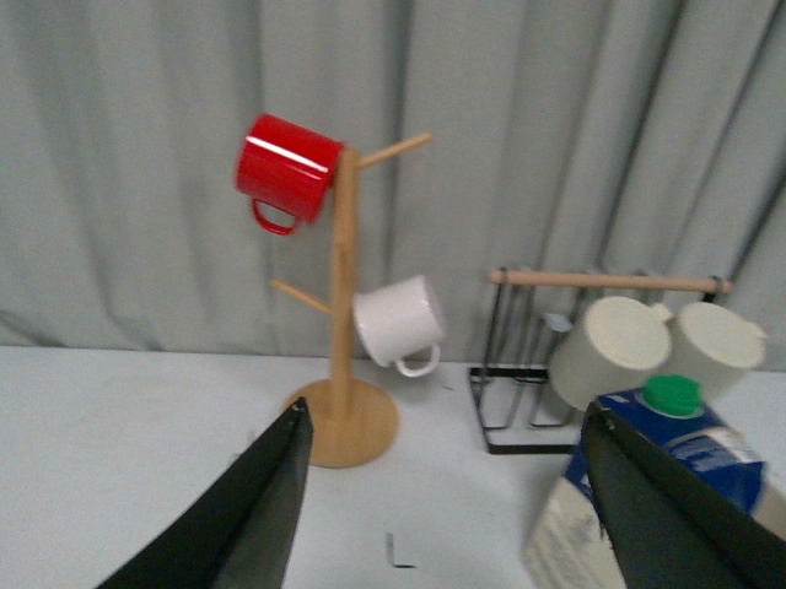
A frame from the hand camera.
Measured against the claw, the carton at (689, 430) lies right.
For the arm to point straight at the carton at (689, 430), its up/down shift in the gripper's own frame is 12.3 centimeters down.
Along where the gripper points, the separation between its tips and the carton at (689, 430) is 11.6 centimeters.
